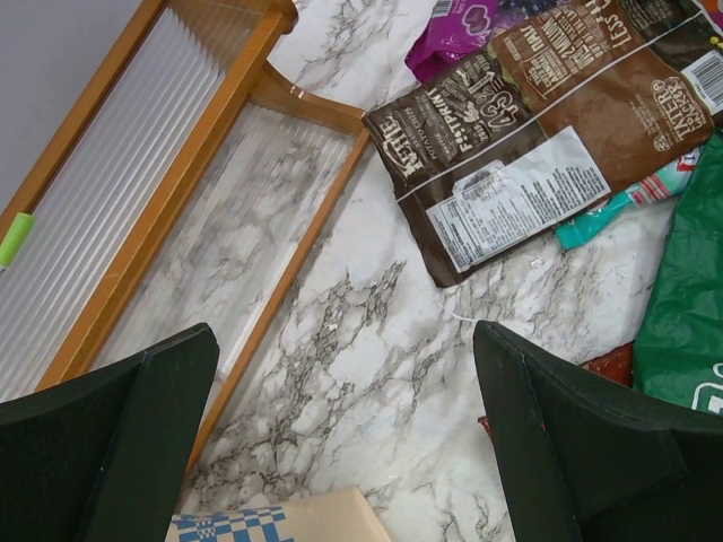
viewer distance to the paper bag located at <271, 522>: 10.8 in
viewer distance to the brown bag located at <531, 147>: 14.5 in
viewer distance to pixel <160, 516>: 4.2 in
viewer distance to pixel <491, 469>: 13.8 in
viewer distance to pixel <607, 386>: 3.5 in
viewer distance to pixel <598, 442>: 2.9 in
